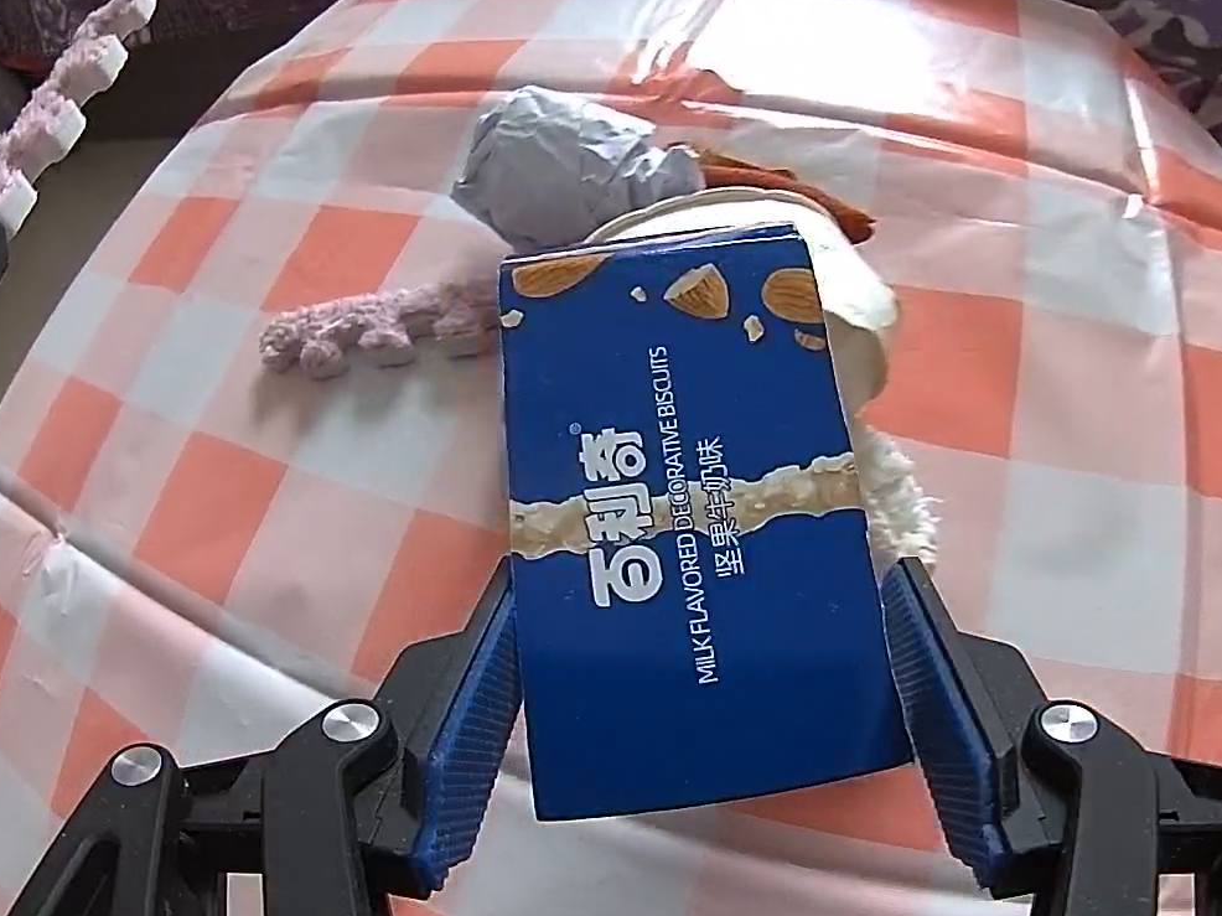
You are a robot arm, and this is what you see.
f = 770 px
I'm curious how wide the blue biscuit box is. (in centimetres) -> 5.2 centimetres
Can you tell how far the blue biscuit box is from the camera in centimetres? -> 10.4 centimetres
